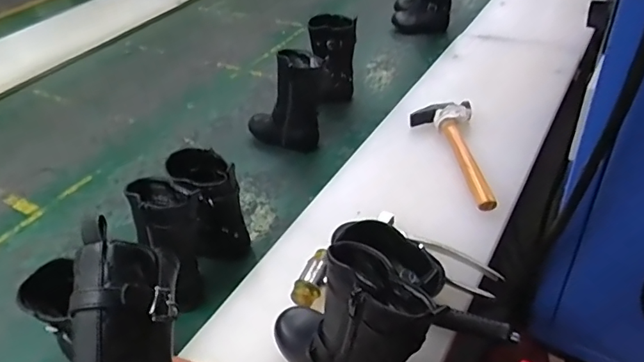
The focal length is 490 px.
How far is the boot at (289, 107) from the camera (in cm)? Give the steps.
Edge pixels: (288, 48), (288, 149)
Physical size across the line of sight ≈ 17.4 cm
Apparent size = 149 − 48 = 101 px
Distance from the camera = focal length × physical size ÷ apparent size = 490 × 17.4 ÷ 101 = 84.4 cm
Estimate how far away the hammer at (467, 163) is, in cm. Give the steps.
Edge pixels: (451, 102), (480, 210)
Physical size across the line of sight ≈ 16.4 cm
Apparent size = √((480 − 451)² + (210 − 102)²) = 112 px
Distance from the camera = focal length × physical size ÷ apparent size = 490 × 16.4 ÷ 112 = 71.7 cm
